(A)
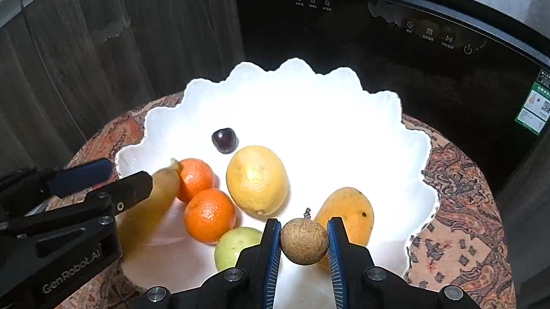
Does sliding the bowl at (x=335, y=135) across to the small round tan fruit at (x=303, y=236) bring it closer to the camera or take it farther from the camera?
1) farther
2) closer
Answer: 2)
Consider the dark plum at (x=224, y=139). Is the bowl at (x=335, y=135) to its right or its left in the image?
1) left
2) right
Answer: 2)
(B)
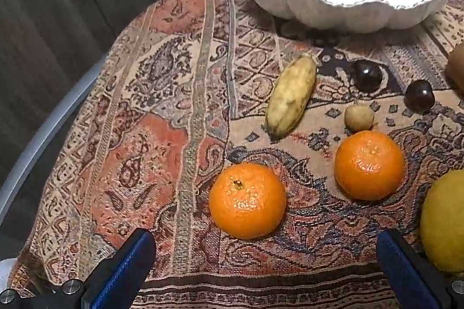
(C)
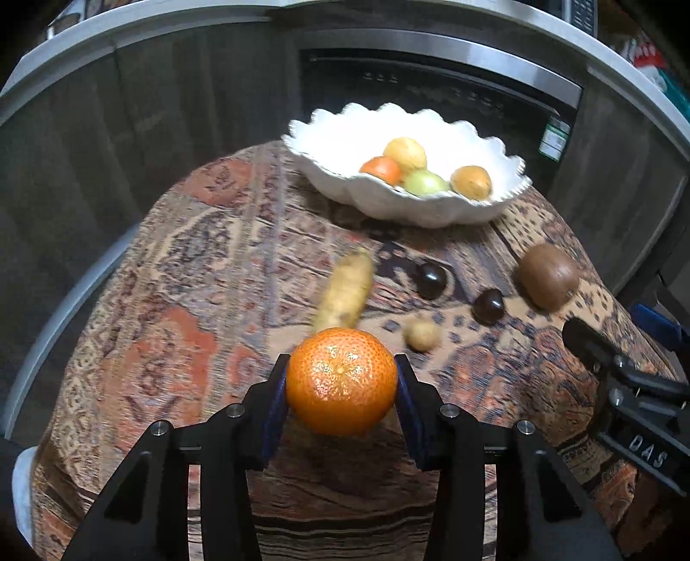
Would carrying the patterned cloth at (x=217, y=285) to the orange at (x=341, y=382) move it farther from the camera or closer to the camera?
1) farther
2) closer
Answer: 2)
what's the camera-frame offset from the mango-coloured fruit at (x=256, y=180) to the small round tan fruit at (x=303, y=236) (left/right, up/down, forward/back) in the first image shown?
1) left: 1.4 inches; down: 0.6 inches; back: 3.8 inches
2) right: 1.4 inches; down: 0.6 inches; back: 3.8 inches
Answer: 2)
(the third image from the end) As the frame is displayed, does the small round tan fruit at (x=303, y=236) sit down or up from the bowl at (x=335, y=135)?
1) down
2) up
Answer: 1)
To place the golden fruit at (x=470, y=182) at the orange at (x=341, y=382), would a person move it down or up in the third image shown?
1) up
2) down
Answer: 2)
